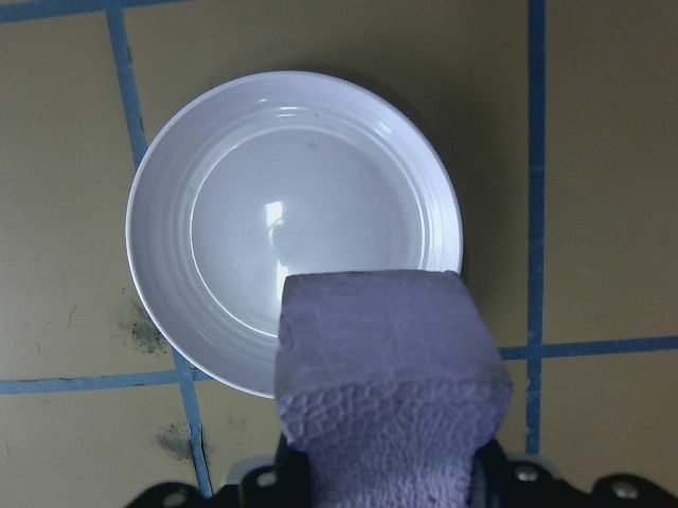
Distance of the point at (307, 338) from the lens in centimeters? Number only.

12.9

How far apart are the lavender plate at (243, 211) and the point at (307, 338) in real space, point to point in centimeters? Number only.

19.0

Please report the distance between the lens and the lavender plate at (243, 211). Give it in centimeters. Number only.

30.6

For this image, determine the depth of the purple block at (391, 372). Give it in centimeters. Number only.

11.8

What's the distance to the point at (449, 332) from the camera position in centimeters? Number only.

13.1

